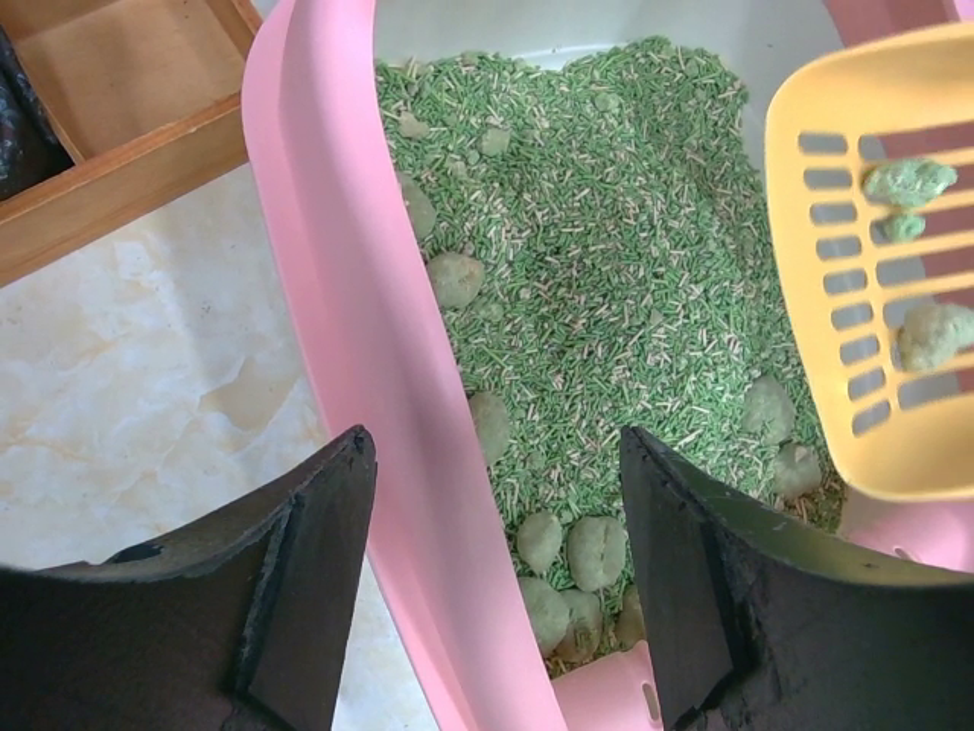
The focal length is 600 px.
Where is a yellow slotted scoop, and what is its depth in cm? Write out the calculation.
Pixel: (901, 445)
Edges: (869, 44), (869, 494)
Span in the image = 494 - 44 = 450 px
Actual span ≈ 9.6 cm
Distance = focal length × actual span / span in the image = 600 × 9.6 / 450 = 12.8 cm
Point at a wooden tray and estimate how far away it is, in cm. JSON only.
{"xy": [133, 76], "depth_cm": 26.7}
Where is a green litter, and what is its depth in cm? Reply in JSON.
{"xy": [627, 305], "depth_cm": 28.0}
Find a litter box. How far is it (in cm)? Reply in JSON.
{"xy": [381, 366], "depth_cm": 16.8}
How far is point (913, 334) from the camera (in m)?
0.145
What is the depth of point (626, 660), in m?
0.230
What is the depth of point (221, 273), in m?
0.273
